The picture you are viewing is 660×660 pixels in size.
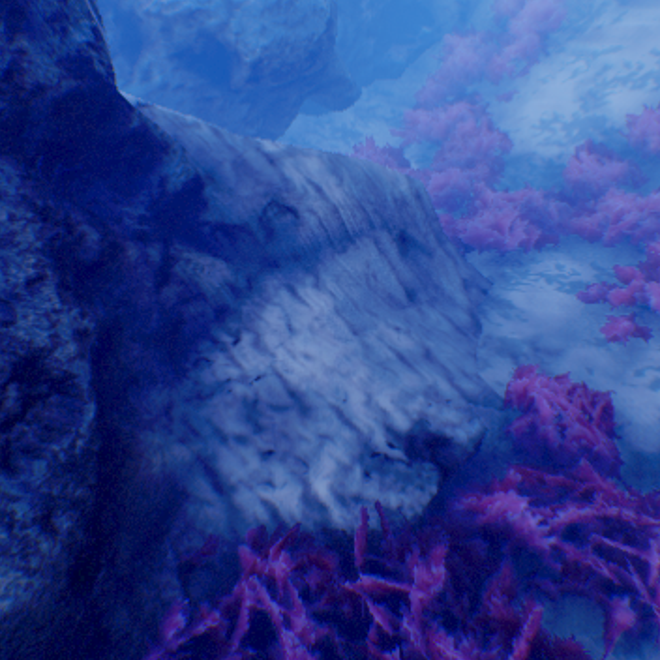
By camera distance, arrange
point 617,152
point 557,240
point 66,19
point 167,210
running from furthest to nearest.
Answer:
point 617,152 > point 557,240 > point 167,210 > point 66,19

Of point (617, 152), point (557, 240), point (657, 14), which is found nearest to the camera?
point (557, 240)

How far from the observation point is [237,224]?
603 centimetres

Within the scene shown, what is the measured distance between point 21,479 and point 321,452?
2.39 metres

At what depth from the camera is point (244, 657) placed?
3.86m

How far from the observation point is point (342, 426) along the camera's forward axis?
522cm

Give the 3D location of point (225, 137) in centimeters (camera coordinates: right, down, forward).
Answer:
(-114, -214, 645)

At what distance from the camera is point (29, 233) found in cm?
389

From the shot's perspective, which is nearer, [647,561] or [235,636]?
[235,636]

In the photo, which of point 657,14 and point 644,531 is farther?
point 657,14

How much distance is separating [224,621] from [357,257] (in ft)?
12.5

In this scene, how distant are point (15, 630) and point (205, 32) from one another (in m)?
10.0

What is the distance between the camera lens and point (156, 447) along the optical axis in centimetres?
438

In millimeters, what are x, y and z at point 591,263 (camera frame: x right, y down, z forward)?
(3735, -982, 8385)

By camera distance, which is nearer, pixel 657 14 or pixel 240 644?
pixel 240 644

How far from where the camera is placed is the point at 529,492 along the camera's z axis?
16.2ft

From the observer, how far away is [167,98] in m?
10.8

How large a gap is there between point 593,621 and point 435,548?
4.08ft

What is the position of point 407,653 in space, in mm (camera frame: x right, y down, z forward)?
(499, 2013, 3991)

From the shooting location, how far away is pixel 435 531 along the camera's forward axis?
461 cm

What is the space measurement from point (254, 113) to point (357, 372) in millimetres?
7480

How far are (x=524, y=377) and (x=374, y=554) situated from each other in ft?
6.81

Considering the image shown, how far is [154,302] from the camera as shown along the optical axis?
514 cm
